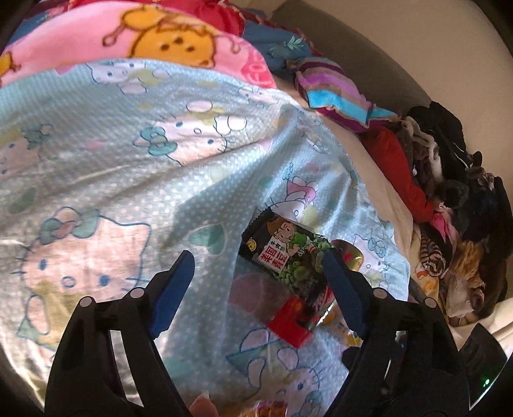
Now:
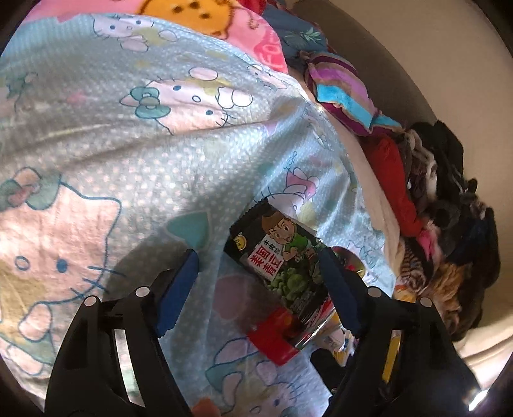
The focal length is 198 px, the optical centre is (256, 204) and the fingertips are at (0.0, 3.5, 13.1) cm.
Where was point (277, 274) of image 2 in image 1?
[284, 267]
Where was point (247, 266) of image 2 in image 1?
[259, 263]
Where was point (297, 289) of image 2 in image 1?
[302, 278]
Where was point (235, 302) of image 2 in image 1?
[254, 296]
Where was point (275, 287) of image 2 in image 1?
[283, 277]
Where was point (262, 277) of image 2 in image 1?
[272, 271]
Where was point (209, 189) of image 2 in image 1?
[220, 206]
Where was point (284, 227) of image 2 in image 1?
[286, 229]
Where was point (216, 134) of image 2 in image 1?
[219, 160]
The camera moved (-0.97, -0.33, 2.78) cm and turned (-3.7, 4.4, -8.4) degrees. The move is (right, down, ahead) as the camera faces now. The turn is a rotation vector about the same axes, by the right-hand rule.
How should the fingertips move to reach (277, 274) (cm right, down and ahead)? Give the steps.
Same point in image 1: (284, 267)
Lens distortion: small
Corrected for the turn = (284, 267) rotated by (3.7, -4.4, 8.4) degrees = (260, 255)
Parallax in y = 255 - 274 = -19 px
Pixels from centre = 255 - 204 = 51 px
Depth = (focal length * move down - pixels from centre * move ahead) / parallax = (198 * (-0.33) - 51 * 2.78) / (-19) = (-65.34 - 141.78) / (-19) = -207.12 / (-19) = 10.9 cm
Right of the camera ~ 1.2 cm
Down from the camera ~ 4.1 cm
Offset = (right, down, depth) - fingertips = (1.2, 4.1, 10.9) - (0.0, 3.5, 13.1) = (1.2, 0.6, -2.2) cm
If I closed now, would that point be between the fingertips? yes
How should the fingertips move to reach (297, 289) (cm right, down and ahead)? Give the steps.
Same point in image 1: (302, 278)
Lens distortion: small
Corrected for the turn = (302, 278) rotated by (3.7, -4.4, 8.4) degrees = (276, 268)
Parallax in x = 276 - 297 = -21 px
Pixels from centre = 276 - 256 = 20 px
Depth = (focal length * move right - pixels from centre * move ahead) / parallax = (198 * (-0.97) - 20 * 2.78) / (-21) = (-192.06 - 55.6) / (-21) = -247.66 / (-21) = 11.8 cm
Right of the camera ~ 2.7 cm
Down from the camera ~ 5.5 cm
Offset = (right, down, depth) - fingertips = (2.7, 5.5, 11.8) - (0.0, 3.5, 13.1) = (2.7, 2.0, -1.3) cm
If I closed now, would that point be between the fingertips? maybe
